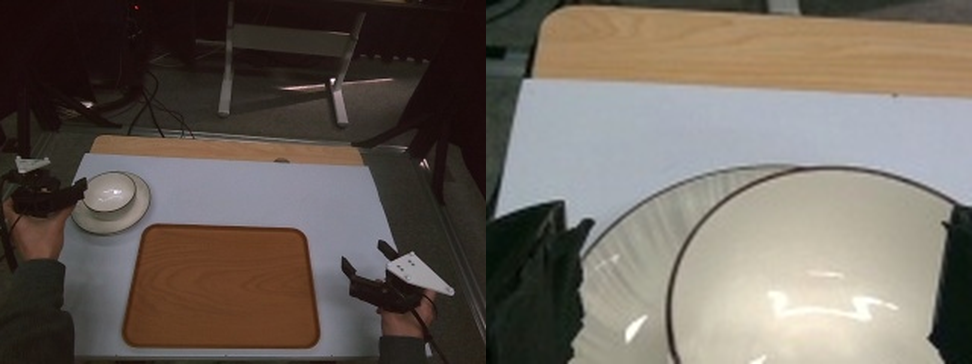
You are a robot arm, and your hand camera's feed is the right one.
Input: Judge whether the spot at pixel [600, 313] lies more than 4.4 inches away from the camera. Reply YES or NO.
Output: YES
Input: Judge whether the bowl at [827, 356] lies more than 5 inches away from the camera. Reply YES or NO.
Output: YES
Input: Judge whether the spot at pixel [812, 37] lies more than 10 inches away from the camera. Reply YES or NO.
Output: YES
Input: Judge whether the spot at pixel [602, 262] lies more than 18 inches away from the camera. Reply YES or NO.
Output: NO
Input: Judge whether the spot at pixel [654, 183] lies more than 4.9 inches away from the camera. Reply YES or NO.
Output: YES
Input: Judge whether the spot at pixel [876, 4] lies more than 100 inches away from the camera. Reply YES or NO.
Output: NO
